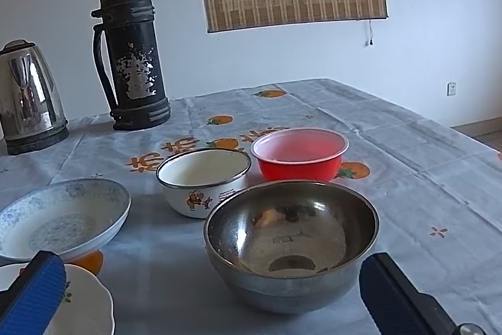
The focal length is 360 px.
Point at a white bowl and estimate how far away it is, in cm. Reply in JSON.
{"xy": [219, 167], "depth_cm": 44.2}
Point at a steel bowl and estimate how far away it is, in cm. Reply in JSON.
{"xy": [286, 245], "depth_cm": 28.0}
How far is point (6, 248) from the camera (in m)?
0.336
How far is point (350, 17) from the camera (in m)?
2.023
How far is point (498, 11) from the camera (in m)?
2.047
